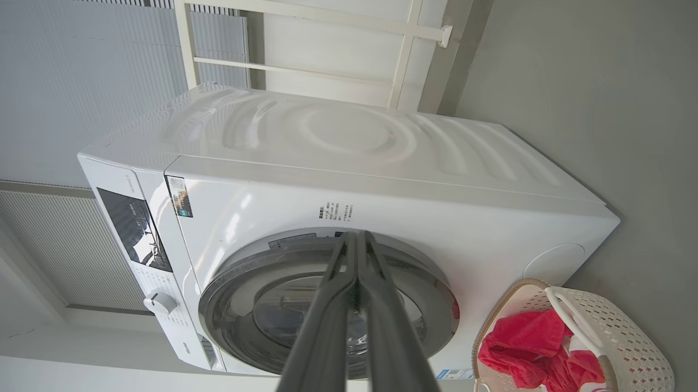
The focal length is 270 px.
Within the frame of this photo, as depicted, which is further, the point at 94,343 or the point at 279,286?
the point at 94,343

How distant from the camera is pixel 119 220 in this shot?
422 millimetres

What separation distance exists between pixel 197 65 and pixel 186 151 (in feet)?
2.654

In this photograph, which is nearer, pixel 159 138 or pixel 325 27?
pixel 159 138

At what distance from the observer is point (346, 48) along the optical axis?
1088mm

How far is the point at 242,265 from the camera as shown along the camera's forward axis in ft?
1.276

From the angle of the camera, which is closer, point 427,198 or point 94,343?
point 427,198

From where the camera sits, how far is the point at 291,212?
0.390m

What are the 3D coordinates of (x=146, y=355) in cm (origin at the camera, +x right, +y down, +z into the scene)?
(-133.6, 108.7, 171.8)

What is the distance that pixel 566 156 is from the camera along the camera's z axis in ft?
1.712

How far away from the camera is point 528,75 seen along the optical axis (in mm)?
641

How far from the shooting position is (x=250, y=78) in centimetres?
116.0

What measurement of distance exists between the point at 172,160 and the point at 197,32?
3.097 ft

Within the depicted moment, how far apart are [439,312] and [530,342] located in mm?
144

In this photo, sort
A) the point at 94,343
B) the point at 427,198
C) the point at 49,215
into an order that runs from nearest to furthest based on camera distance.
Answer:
the point at 427,198 < the point at 49,215 < the point at 94,343

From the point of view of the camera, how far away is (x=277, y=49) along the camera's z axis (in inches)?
43.04

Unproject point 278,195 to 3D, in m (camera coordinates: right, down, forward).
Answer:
(-0.097, 0.003, 0.376)

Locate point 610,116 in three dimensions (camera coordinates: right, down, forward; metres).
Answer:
(0.449, -0.131, 0.436)

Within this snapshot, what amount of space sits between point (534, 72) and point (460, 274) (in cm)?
52.6

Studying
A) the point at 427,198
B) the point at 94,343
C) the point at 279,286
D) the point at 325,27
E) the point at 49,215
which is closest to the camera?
the point at 427,198

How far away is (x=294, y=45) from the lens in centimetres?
108.4

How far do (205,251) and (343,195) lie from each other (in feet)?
0.838

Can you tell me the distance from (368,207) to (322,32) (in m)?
0.956
